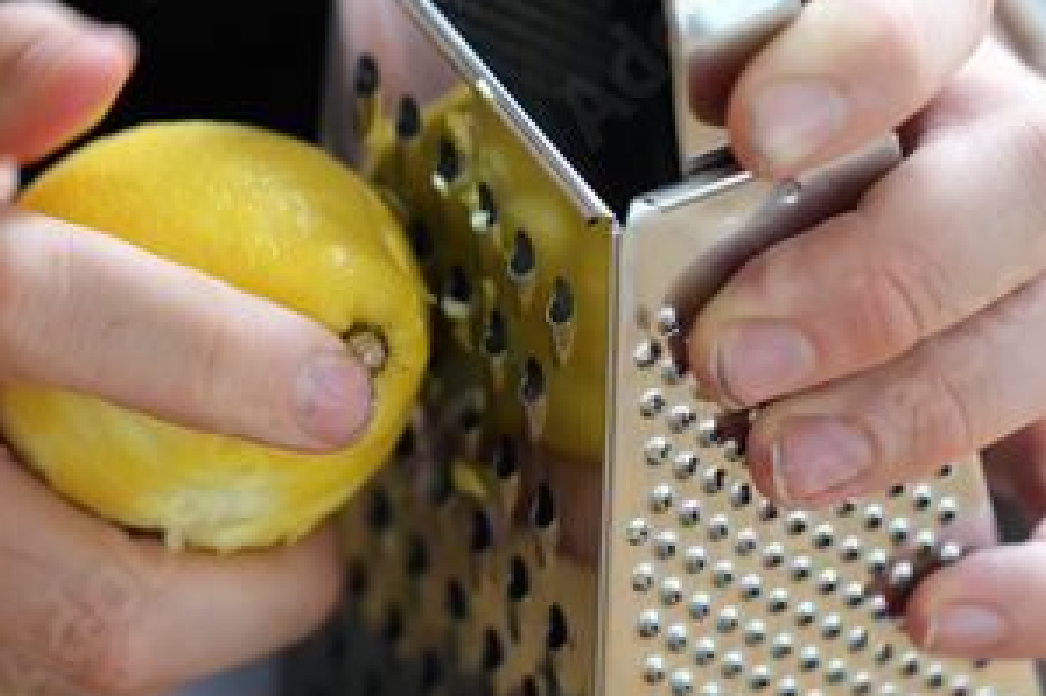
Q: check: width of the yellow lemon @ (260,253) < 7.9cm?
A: Yes
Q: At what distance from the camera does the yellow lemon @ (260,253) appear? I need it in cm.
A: 40.4cm
